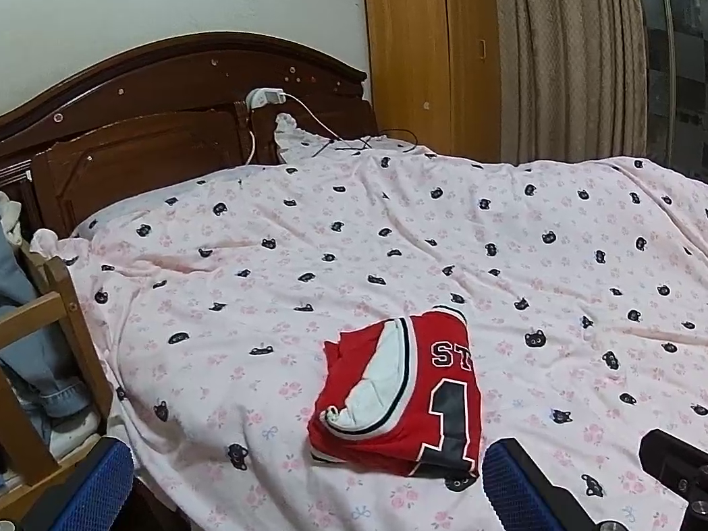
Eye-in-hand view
(1) Of the left or right border of the picture, which does the pink patterned bed cover @ [505, 246] sit nearer to?
Solution: right
(2) Does hugging the right side of the frame give more or less clearance from the wooden headboard @ [140, 98] than hugging the left side?
Solution: more
